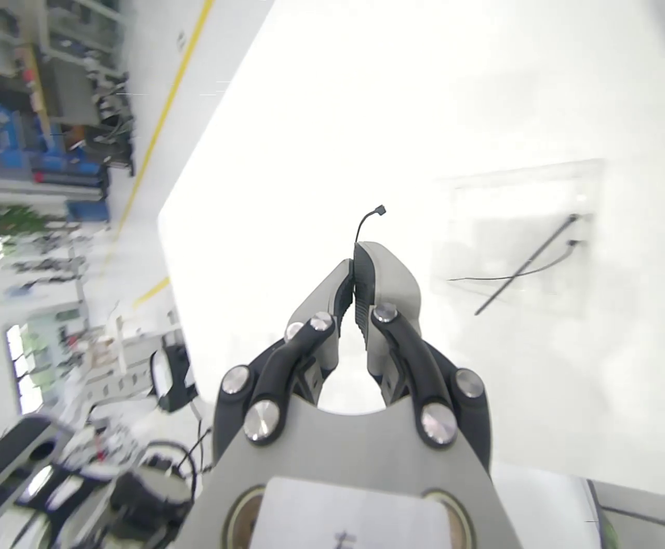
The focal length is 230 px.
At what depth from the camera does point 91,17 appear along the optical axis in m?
2.422

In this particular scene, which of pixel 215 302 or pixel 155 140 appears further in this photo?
pixel 155 140

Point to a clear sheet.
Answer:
(467, 208)

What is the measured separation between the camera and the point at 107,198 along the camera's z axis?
373.9cm

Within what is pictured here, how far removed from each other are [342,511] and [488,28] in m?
0.289

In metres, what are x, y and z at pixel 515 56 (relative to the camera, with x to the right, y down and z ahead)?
(0.123, -0.151, 0.175)

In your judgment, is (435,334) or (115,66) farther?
(115,66)

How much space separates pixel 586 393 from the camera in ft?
0.566

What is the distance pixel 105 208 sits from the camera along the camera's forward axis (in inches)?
145.37

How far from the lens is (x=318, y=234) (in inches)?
12.61

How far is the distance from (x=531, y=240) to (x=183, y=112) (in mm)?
2707

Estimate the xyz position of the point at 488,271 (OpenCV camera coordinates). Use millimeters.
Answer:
(119, 13, 202)

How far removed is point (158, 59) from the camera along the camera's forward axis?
2.133 meters

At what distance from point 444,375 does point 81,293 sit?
725.2 centimetres

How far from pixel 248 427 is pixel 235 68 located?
6.684 feet

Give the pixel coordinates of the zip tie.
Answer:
(381, 209)

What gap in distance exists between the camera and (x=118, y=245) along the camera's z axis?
372.1 centimetres

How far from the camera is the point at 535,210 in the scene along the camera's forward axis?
0.178 metres

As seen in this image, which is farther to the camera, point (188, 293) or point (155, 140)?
point (155, 140)
